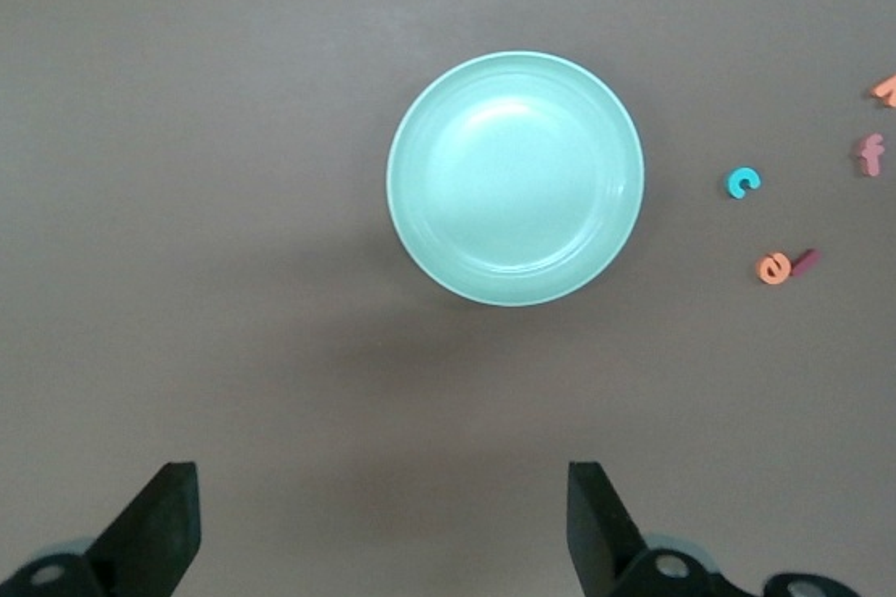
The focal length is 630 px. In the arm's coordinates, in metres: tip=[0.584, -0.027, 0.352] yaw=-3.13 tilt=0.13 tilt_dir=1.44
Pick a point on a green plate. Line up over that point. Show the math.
Green plate: at (514, 163)
Where the gripper would land: (419, 224)
Gap right in the picture: about 0.076 m
Gap up in the picture: about 0.045 m
Picture right, in the arm's axes = (cos(yaw), sin(yaw)) = (cos(-3.13), sin(-3.13)) = (-1.000, -0.012)
Picture up, in the arm's axes = (-sin(yaw), cos(yaw)) = (0.012, -1.000)
Move = gap right * picture right + gap up * picture up = 0.076 * (-1.000, -0.012) + 0.045 * (0.012, -1.000) = (-0.075, -0.046) m
New position = tip + move = (0.584, -0.027) + (-0.075, -0.046) = (0.509, -0.073) m
Length of the move = sqrt((-0.075)^2 + (-0.046)^2) = 0.088 m
Lined up before moving (within 0.02 m)? 0.088 >= 0.02, so no
